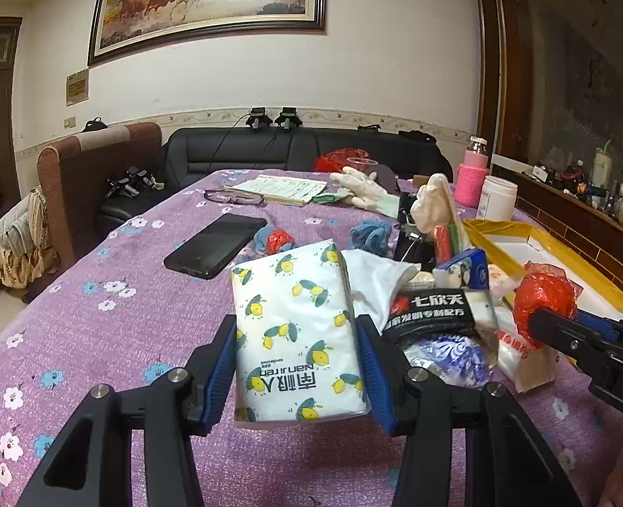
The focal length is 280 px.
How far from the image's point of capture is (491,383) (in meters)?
0.067

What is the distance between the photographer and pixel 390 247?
0.392 meters

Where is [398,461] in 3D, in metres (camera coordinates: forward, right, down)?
(0.127, 0.055, 0.127)

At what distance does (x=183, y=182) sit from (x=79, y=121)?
4.485ft

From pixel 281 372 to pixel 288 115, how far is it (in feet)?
5.624

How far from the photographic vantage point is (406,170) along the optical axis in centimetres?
161.2

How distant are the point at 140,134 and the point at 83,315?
1657mm

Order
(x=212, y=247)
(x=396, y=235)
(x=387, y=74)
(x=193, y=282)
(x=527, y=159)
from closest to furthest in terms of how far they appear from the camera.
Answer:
(x=193, y=282)
(x=212, y=247)
(x=396, y=235)
(x=527, y=159)
(x=387, y=74)

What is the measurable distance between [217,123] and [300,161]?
69.3 cm

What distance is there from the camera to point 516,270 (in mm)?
286

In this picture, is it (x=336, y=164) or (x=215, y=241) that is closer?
(x=215, y=241)

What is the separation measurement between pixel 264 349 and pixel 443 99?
6.957ft

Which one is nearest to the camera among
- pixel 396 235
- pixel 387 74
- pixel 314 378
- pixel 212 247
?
pixel 314 378

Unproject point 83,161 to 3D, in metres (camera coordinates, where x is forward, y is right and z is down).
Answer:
(0.912, -1.070, -0.432)

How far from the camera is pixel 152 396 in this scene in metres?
0.061

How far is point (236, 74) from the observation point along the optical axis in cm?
150.7

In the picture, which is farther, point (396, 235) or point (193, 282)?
point (396, 235)

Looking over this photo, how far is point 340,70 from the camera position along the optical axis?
59.97 inches

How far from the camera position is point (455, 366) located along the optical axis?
17.3 cm

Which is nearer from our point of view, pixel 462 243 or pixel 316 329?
pixel 316 329

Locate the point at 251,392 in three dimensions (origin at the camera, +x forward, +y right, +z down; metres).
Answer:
(0.093, -0.022, 0.052)

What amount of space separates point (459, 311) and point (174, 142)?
179.9 cm

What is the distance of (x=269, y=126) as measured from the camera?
62.79 inches
